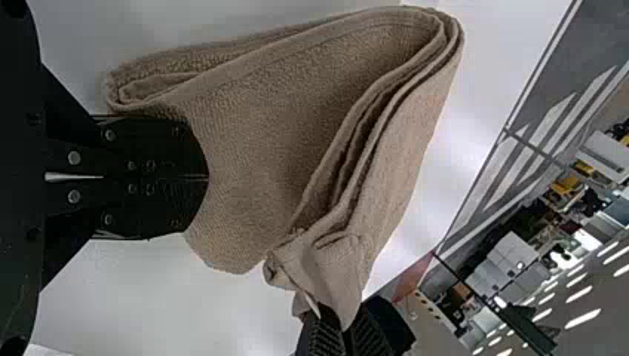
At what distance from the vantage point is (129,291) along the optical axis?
244 millimetres

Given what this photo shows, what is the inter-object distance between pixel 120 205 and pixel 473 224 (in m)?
6.346

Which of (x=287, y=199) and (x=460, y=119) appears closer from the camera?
(x=287, y=199)

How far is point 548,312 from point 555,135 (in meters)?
3.475

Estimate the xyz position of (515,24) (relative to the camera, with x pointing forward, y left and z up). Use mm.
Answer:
(321, -203, 154)

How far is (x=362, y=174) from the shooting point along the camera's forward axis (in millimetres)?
156

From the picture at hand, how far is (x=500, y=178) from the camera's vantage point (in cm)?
456.4

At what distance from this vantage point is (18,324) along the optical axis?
0.294ft

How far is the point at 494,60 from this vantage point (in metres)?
0.345

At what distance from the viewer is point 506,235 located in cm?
775.4

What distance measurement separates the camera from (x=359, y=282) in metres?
0.163

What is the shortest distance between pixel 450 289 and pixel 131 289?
801.2 cm

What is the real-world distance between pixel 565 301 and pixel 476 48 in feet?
24.847

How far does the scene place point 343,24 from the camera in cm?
18.0

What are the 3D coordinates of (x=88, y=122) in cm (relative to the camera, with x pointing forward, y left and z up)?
(12.1, 8.6, 2.1)

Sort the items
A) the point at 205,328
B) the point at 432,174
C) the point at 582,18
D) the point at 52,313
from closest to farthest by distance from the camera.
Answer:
the point at 52,313 < the point at 205,328 < the point at 432,174 < the point at 582,18

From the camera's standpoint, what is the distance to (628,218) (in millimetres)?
6260

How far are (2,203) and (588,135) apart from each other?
27.647 ft

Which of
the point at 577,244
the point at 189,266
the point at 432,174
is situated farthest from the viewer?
the point at 577,244

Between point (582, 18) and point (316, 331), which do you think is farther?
point (582, 18)

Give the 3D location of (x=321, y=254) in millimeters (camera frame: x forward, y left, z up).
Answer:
(136, -3, -33)

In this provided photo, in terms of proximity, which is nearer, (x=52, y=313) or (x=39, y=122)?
(x=39, y=122)

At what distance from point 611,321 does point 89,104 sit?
7002 mm
